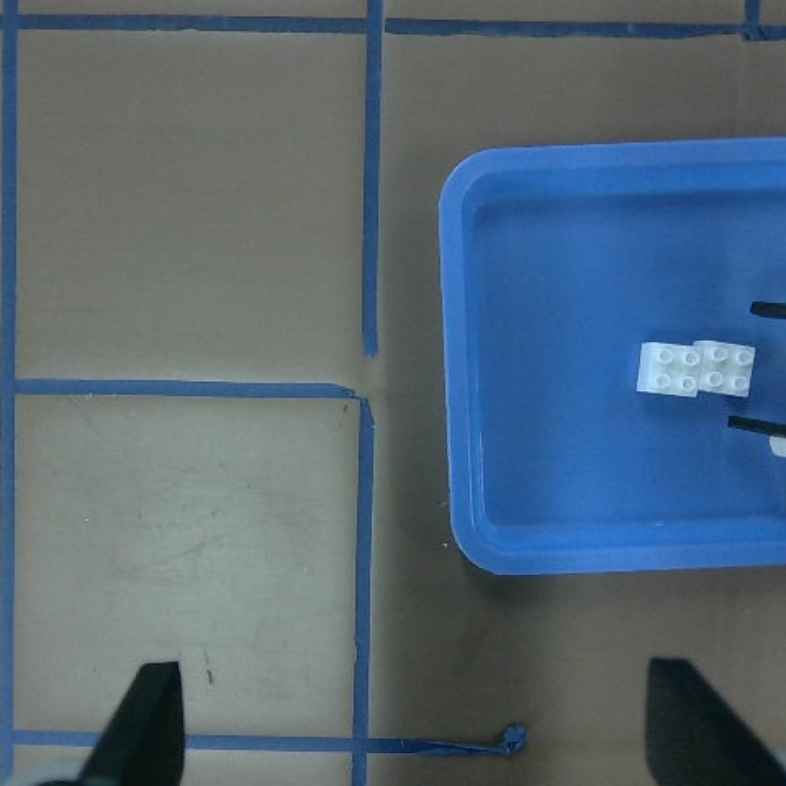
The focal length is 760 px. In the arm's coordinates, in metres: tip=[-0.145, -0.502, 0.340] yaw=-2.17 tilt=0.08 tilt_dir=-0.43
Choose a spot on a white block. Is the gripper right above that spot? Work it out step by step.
White block: at (670, 367)
Going straight down, the gripper lands at: (385, 466)
Offset right in the image ~ 0.181 m
Offset up in the image ~ 0.064 m
Image right, in the arm's axes = (cos(yaw), sin(yaw)) = (cos(-2.17), sin(-2.17)) = (-0.564, -0.826)
Image up, in the arm's axes = (-sin(yaw), cos(yaw)) = (0.826, -0.564)
Move = offset right * image right + offset up * image up = 0.181 * (-0.564, -0.826) + 0.064 * (0.826, -0.564) = (-0.049, -0.186) m
Goal = tip + move = (-0.145, -0.502) + (-0.049, -0.186) = (-0.194, -0.688) m
Distance to move = sqrt((-0.049)**2 + (-0.186)**2) = 0.192 m
Lined up (within 0.02 m)? 0.192 >= 0.02, so no
